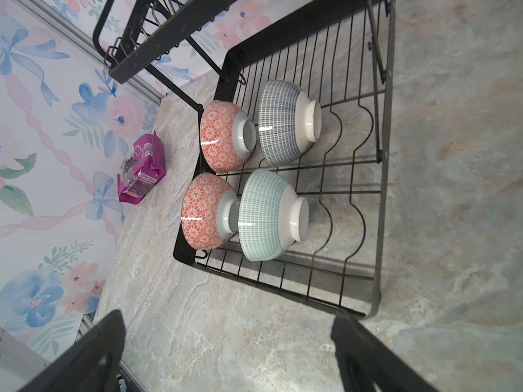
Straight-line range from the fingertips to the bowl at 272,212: 16.0 cm.
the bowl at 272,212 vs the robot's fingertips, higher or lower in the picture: Higher.
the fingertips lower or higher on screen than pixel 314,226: Lower.
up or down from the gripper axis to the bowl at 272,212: Down.
